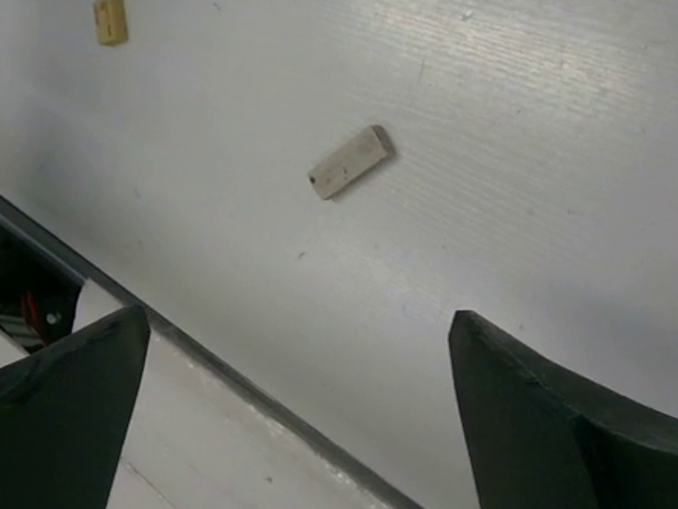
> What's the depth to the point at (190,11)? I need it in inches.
16.3
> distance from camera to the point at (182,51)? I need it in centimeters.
42.3
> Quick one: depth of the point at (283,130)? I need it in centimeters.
38.6
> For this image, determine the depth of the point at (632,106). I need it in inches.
10.9
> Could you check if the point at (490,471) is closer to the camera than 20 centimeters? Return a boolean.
True
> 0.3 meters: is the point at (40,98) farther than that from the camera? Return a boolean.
True
